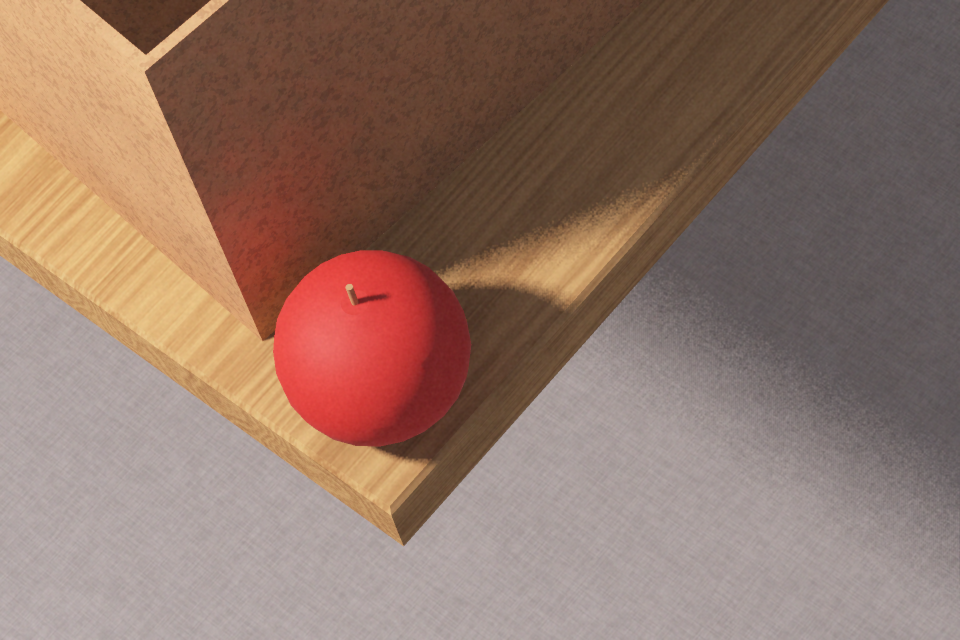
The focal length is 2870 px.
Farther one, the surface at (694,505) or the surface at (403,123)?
the surface at (694,505)
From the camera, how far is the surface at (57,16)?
92.9cm
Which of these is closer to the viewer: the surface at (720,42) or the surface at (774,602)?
the surface at (720,42)
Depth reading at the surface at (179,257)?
104.6cm
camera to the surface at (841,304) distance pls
176.4cm
